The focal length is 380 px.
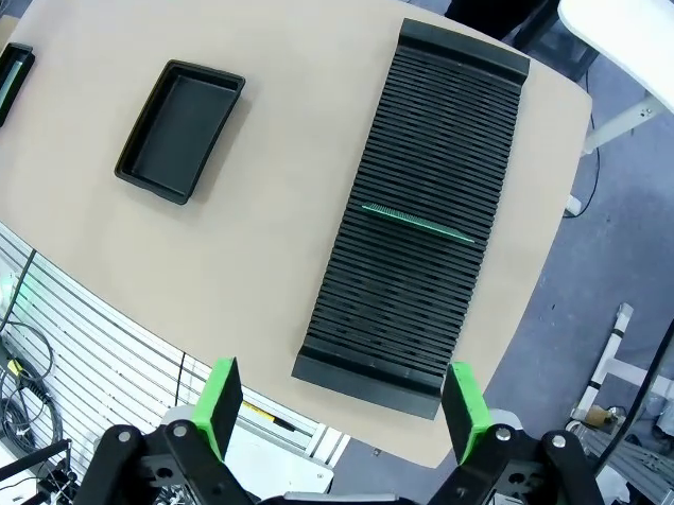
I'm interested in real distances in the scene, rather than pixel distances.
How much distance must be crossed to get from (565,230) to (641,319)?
23.61 inches

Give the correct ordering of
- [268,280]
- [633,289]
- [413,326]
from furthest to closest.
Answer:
[633,289], [268,280], [413,326]

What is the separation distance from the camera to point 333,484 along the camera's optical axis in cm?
136.4

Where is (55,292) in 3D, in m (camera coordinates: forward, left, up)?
(0.653, 0.603, -0.081)

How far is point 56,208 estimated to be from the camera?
515 mm

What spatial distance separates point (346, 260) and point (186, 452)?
383 millimetres

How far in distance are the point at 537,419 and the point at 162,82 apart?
1.664 m

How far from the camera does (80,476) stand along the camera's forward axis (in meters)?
0.629

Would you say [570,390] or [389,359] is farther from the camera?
[570,390]

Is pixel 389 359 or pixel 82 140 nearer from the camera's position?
pixel 389 359

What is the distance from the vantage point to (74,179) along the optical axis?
0.514 metres

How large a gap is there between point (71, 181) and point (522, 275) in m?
0.705

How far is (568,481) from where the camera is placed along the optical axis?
6.7 centimetres

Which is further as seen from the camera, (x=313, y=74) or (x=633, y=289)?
(x=633, y=289)

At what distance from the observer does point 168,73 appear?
0.479 meters

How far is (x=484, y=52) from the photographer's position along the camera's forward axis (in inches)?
16.92

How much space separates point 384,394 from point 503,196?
11.67 inches

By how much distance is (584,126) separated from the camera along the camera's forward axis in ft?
1.524

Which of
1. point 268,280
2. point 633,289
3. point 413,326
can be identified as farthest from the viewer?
point 633,289

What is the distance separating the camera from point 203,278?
494 mm

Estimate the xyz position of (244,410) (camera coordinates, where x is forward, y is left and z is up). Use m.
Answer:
(0.615, 0.163, -0.277)

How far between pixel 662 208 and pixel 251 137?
1.831m

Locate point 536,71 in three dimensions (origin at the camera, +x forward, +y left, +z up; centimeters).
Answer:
(47.1, -29.9, 27.4)
